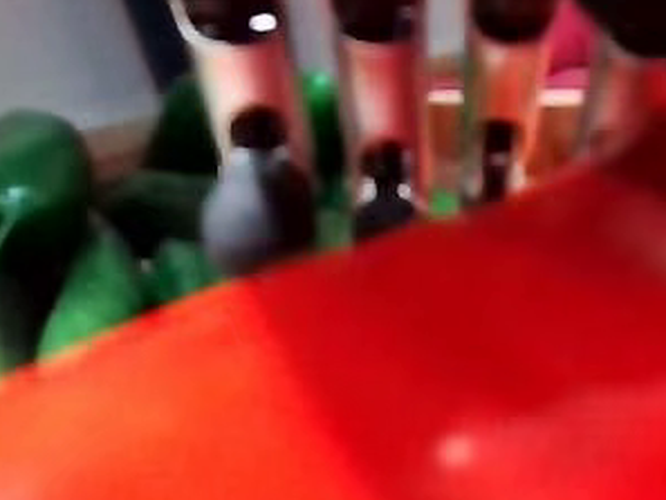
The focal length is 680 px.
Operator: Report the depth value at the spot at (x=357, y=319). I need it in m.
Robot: 0.059 m
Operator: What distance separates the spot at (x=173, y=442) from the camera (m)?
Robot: 0.054 m
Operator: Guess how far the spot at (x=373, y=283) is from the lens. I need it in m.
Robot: 0.061 m
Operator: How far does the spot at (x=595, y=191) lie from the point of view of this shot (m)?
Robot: 0.062 m
